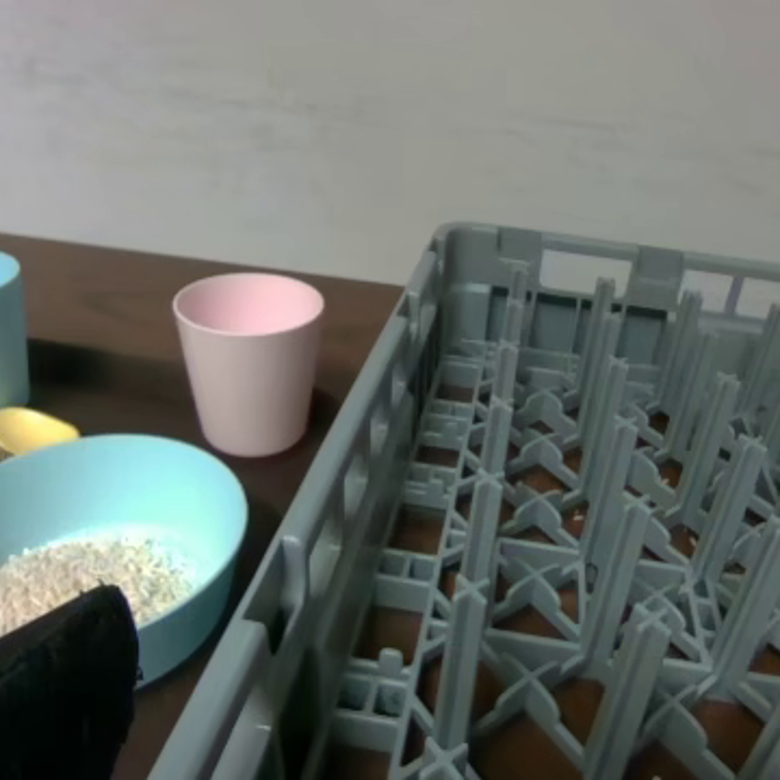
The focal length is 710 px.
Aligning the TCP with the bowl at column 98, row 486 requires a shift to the left.
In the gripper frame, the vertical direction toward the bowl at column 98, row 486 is down.
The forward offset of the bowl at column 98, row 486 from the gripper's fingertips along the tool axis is 19.5 centimeters.
